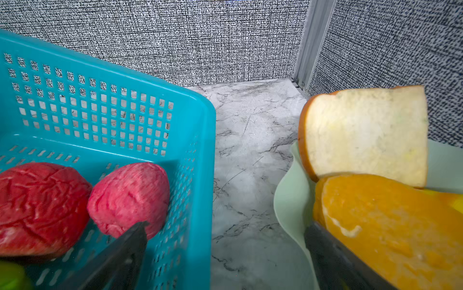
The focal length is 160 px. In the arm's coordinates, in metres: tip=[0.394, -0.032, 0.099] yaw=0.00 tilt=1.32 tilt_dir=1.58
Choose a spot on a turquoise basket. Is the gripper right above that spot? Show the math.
Turquoise basket: at (100, 105)
Where the gripper would land: (229, 272)
Error right in the picture: about -0.140 m
Error up in the picture: about 0.119 m
Picture right, in the arm's axes = (cos(yaw), sin(yaw)) = (cos(0.00), sin(0.00)) = (1.000, 0.000)
Picture up, in the arm's axes = (-sin(yaw), cos(yaw)) = (0.000, 1.000)
Move = error right * picture right + error up * picture up = -0.140 * (1.000, 0.000) + 0.119 * (0.000, 1.000) = (-0.140, 0.119) m
New position = tip + move = (0.394, -0.032) + (-0.140, 0.119) = (0.254, 0.087) m
Length of the move = sqrt((-0.140)^2 + 0.119^2) = 0.184 m
Lined up (within 0.02 m)? 0.184 >= 0.02, so no
